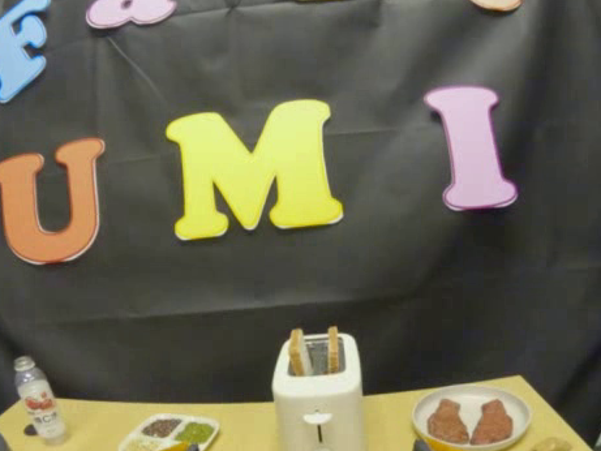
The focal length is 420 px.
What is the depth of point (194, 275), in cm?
86.7
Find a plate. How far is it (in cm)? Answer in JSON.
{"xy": [472, 396], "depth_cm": 69.2}
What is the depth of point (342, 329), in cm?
87.9
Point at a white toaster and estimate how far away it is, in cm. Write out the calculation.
Location: (316, 399)
Endpoints: (275, 407), (362, 399)
Span in the image = √((362 - 275)² + (407 - 399)²) = 87 px
Real span ≈ 11.9 cm
Distance = focal length × real span / span in the image = 420 × 11.9 / 87 = 57.4 cm
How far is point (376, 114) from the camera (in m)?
0.810
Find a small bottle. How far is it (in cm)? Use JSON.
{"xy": [31, 379], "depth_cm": 60.2}
